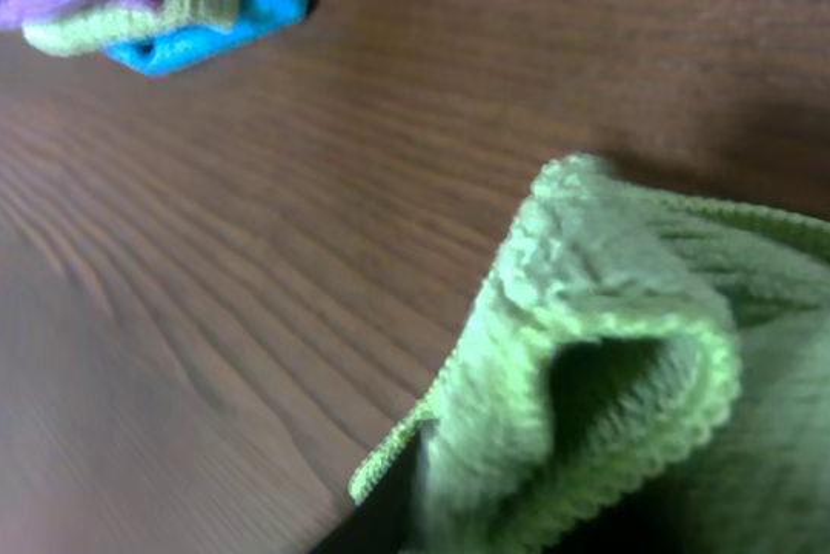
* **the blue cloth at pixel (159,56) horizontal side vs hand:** left
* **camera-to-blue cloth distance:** 22.2 cm
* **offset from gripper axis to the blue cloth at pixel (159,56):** left: 14.7 cm / up: 6.8 cm
